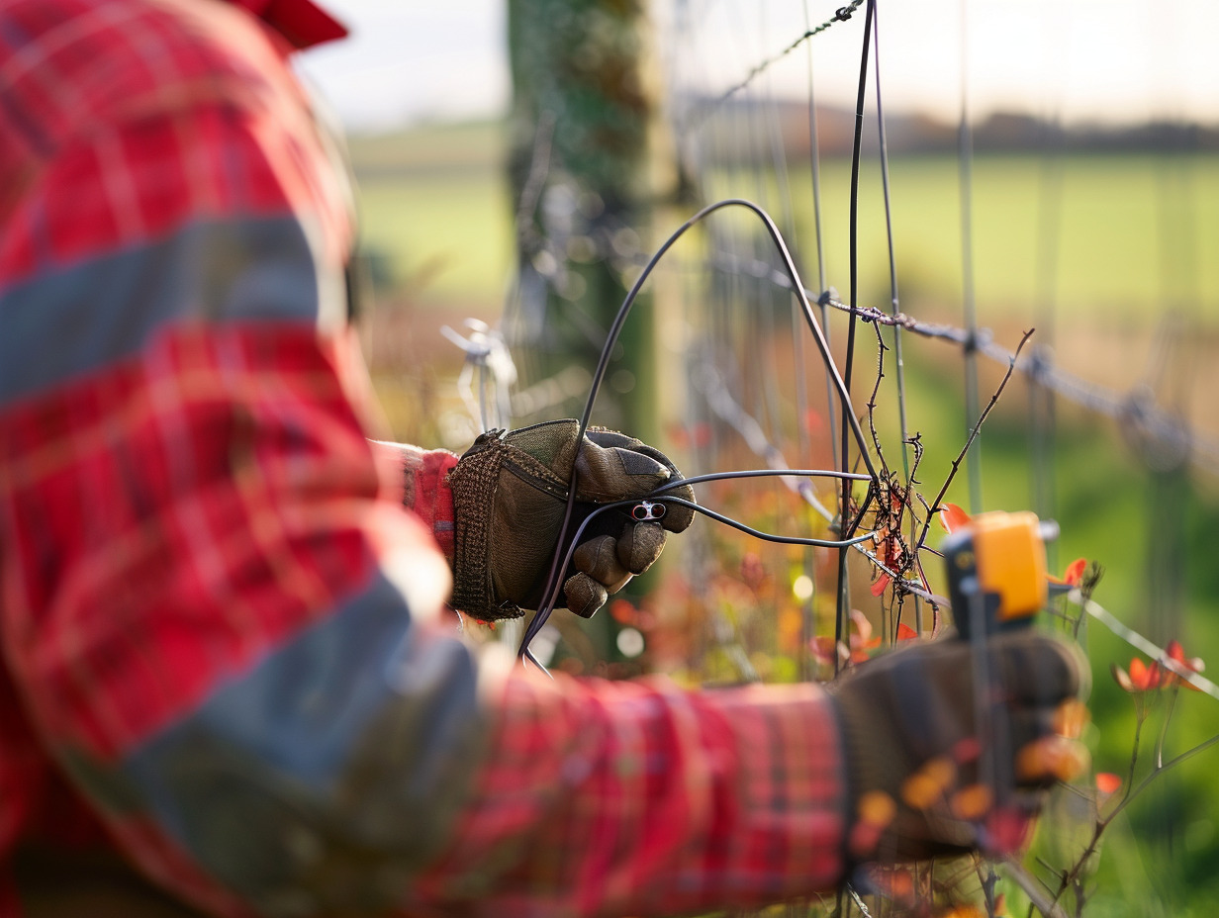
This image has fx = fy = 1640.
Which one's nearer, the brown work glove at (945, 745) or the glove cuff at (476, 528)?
brown work glove
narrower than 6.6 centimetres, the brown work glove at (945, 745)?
Nope.
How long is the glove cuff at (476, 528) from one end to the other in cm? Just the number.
10.0
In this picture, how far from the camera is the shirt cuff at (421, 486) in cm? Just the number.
93.7
